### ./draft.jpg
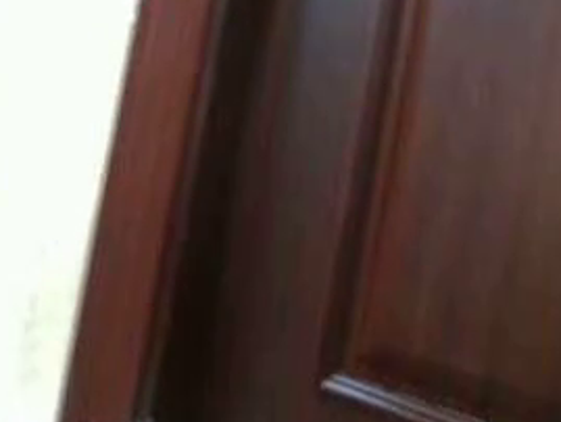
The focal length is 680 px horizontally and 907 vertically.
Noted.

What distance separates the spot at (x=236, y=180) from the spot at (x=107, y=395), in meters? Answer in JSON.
{"result_m": 0.200}

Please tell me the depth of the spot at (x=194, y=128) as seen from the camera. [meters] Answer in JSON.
{"result_m": 0.587}

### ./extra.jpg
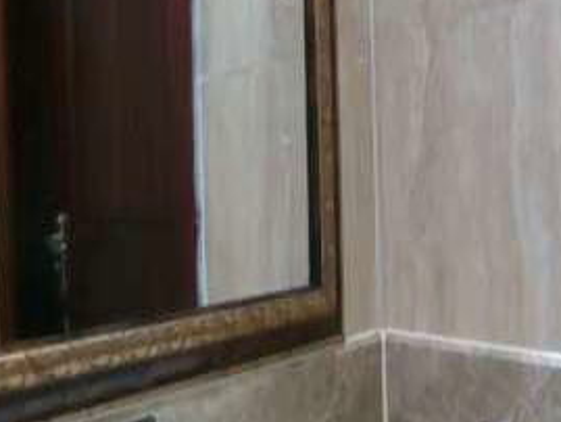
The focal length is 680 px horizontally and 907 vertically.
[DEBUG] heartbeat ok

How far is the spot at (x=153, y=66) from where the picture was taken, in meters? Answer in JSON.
{"result_m": 1.334}

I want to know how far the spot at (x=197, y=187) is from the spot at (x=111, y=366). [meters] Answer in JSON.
{"result_m": 0.552}

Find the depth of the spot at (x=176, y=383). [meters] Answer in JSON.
{"result_m": 0.627}

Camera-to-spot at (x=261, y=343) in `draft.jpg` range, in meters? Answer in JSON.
{"result_m": 0.654}

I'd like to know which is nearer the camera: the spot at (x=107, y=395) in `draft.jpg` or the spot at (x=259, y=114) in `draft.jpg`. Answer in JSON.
{"result": "spot at (x=107, y=395) in `draft.jpg`"}

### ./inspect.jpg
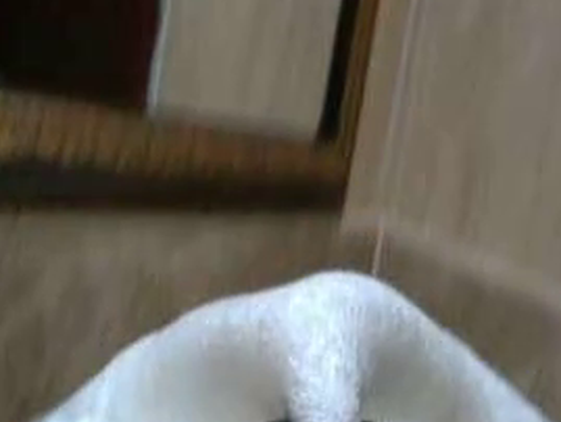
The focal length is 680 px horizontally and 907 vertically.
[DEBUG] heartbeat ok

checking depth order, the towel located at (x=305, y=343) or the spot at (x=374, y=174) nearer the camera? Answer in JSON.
{"result": "towel located at (x=305, y=343)"}

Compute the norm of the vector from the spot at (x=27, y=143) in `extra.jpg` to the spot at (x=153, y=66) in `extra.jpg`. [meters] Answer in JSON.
{"result_m": 0.435}

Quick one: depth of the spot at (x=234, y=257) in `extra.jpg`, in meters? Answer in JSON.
{"result_m": 1.046}

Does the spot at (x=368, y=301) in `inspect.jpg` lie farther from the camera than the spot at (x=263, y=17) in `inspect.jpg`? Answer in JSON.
{"result": false}

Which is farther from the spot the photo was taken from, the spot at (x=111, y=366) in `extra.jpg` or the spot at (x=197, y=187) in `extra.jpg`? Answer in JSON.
{"result": "spot at (x=197, y=187) in `extra.jpg`"}

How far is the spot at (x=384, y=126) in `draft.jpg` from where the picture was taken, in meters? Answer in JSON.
{"result_m": 0.648}

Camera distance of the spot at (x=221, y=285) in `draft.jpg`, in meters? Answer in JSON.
{"result_m": 0.667}

